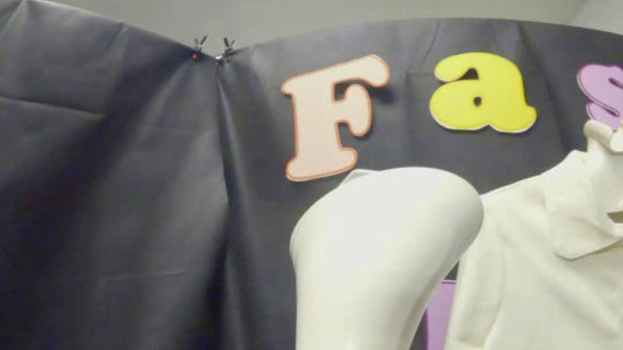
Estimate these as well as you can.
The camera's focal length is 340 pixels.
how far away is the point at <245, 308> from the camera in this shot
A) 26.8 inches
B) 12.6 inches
A
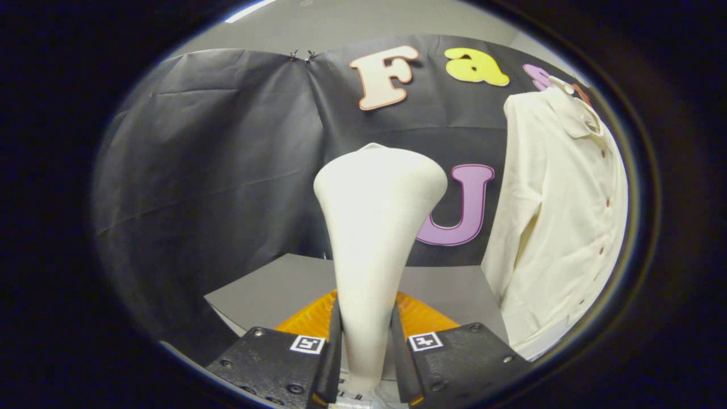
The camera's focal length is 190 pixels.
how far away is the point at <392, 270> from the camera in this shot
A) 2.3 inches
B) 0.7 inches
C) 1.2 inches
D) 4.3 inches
D
